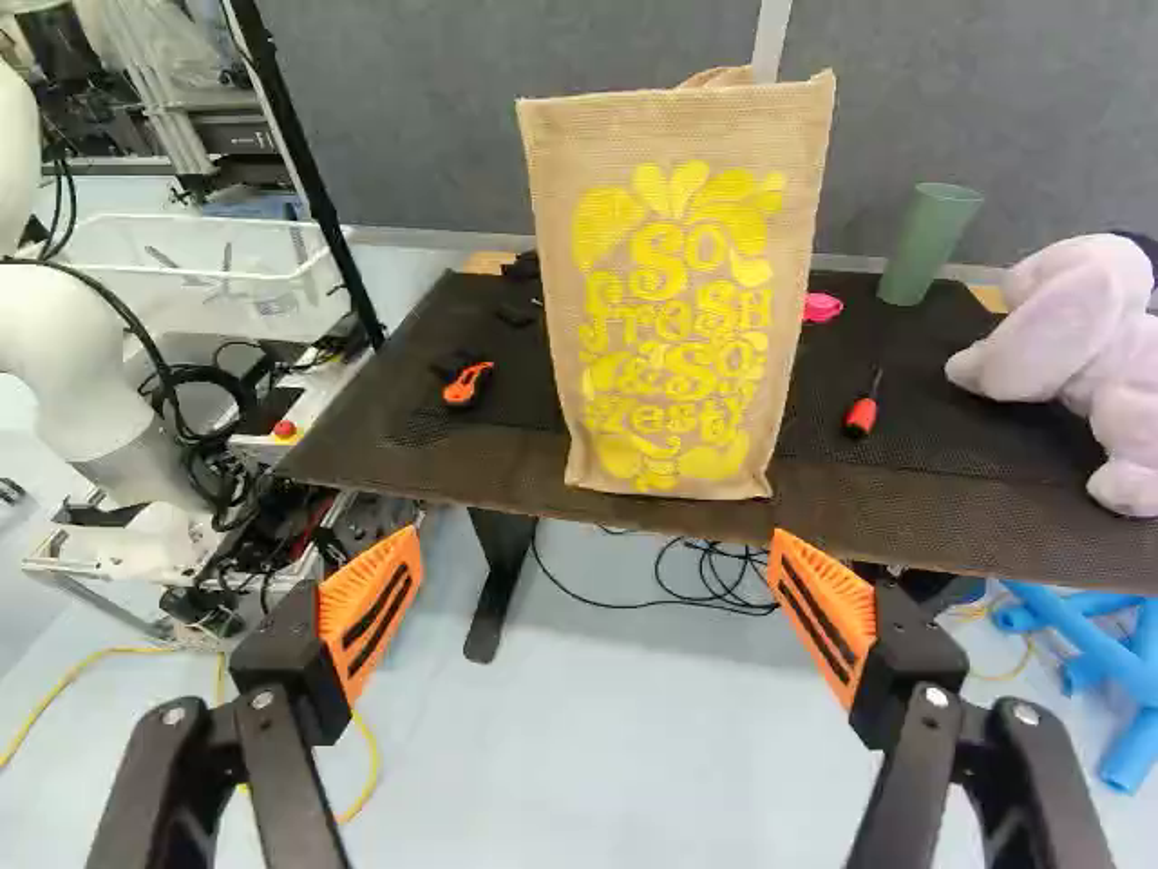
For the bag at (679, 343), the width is 21.3 centimeters.
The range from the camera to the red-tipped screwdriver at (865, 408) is 51.8 centimeters.
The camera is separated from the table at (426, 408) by 56.8 centimeters.
